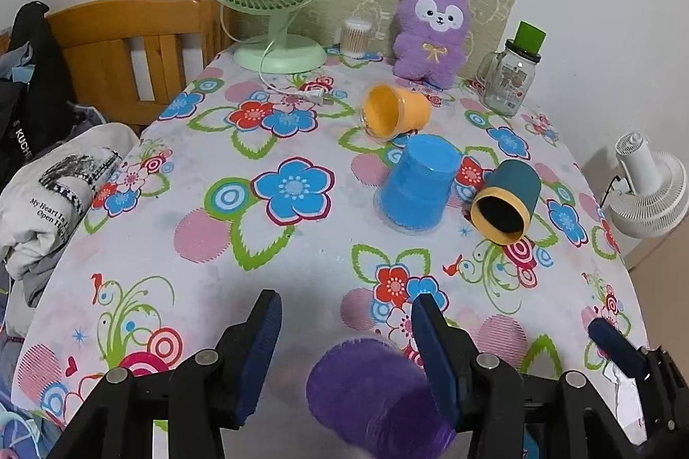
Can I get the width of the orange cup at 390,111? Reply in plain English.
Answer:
Just about 9.1 cm.
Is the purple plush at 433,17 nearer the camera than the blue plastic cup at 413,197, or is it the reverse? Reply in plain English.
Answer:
Closer: the blue plastic cup
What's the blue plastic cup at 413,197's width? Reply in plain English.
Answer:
That'd be about 5.8 cm.
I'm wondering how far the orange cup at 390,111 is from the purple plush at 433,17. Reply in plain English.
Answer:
I get 25.3 cm.
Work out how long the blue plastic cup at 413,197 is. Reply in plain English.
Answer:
Roughly 9.5 cm at its longest.
